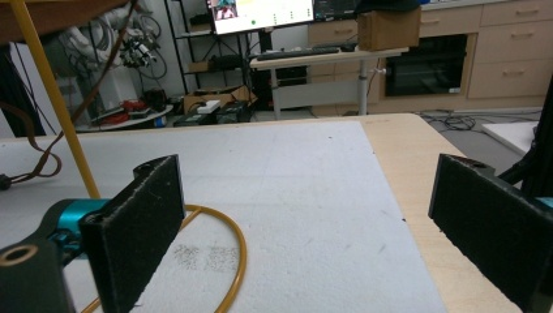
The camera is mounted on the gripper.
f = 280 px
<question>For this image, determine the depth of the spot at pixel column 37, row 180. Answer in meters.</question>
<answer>0.381 m</answer>
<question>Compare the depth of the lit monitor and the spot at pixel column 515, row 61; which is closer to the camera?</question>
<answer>the lit monitor</answer>
